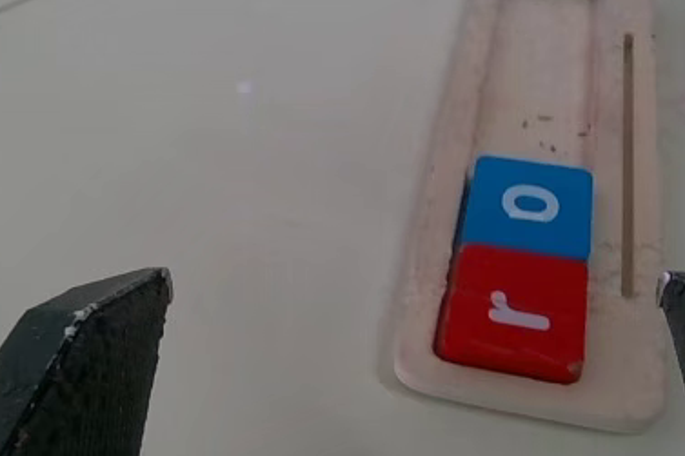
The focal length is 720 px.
What's farther from the viewpoint: the red block at 515,311 or the wooden tray?
Answer: The wooden tray
So how far away from us is the blue block at 526,206 in this picture? Report lengths in centimetres. A rough figure will do.
Answer: 18 cm
I'm curious how wide the blue block at 526,206 is. Report lengths in centimetres. A rough figure will do.
Answer: 3 cm
Quick check: the red block at 515,311 wider than 5.2 cm?
Answer: No
